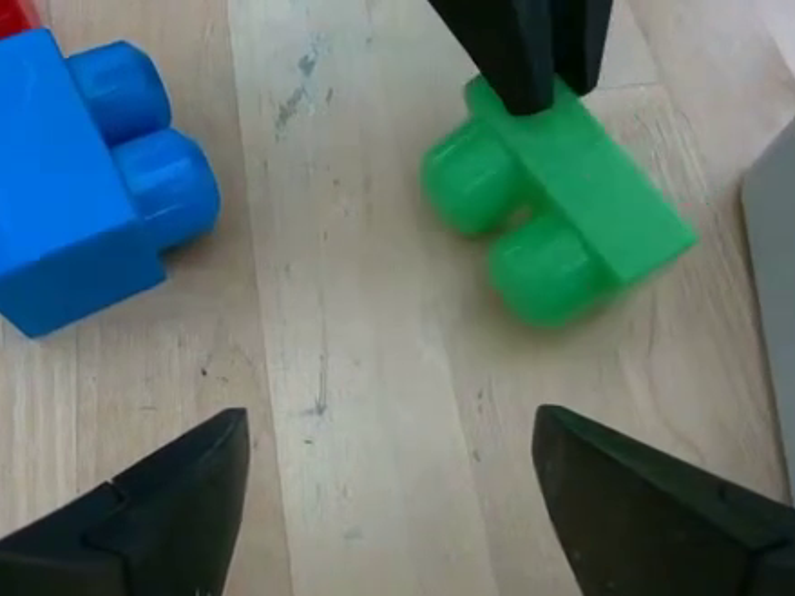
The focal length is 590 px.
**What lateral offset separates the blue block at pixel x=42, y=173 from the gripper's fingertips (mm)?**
left by 76

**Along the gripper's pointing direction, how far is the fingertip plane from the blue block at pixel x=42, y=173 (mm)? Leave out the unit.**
40

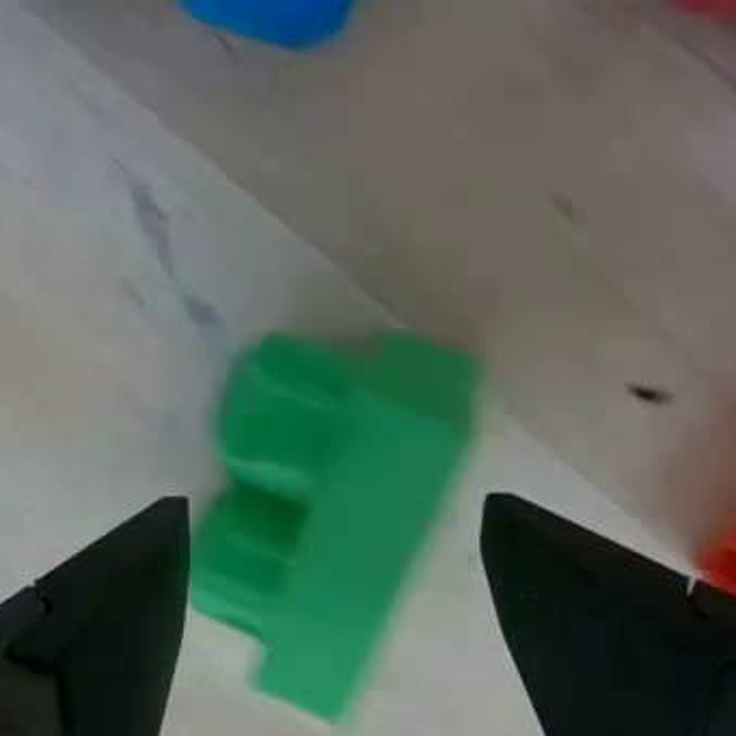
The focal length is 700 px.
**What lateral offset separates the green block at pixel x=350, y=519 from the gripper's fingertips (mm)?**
right by 4

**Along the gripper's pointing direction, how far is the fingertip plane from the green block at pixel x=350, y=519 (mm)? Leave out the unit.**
5

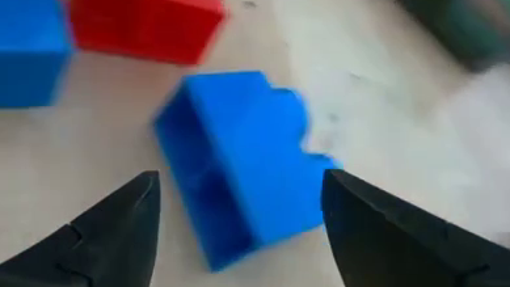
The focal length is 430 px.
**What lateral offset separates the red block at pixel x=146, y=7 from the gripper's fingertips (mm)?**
left by 31

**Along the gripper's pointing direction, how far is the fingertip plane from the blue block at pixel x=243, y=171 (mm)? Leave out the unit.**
27

